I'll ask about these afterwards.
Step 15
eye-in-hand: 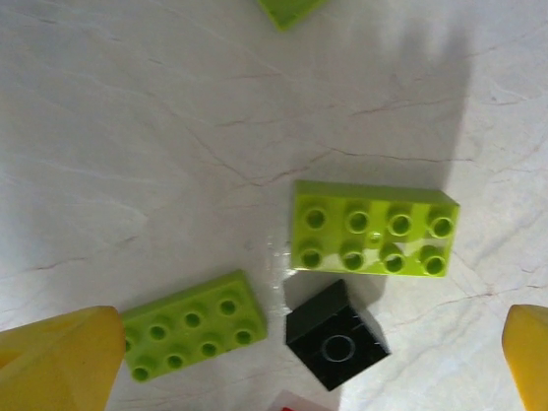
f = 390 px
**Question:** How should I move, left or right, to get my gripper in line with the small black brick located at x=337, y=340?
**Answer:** right

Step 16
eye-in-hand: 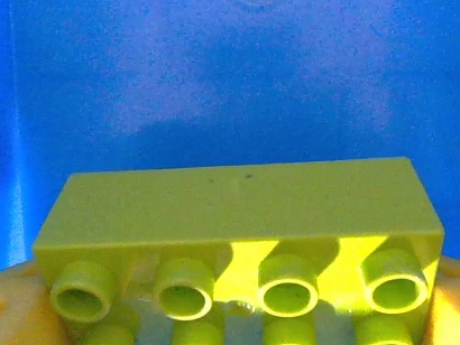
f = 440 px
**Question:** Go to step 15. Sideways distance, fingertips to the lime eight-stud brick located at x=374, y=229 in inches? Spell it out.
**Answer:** right by one inch

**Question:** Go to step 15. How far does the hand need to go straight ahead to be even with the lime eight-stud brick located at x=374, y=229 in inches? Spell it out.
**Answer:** two inches

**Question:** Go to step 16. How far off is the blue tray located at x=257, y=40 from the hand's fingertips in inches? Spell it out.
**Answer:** two inches

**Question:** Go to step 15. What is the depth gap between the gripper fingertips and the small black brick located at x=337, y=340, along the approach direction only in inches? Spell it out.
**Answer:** two inches

